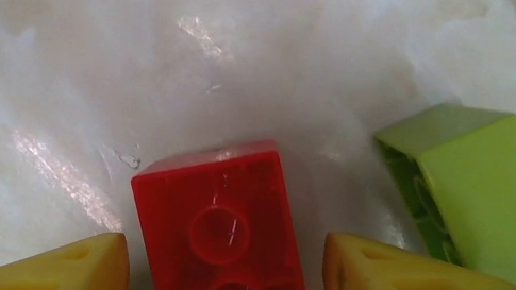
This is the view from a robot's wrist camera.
Which way should the wrist shift in the image, left or right, to go from hovering above the red lego at (223,245) to hovering above the yellow-green lego at (479,192)?
1. right
2. left
1
Which would be the incorrect pick if the instruction was 'take the one on the left in this view', the red lego at (223,245) or the yellow-green lego at (479,192)?
1. the red lego
2. the yellow-green lego
2
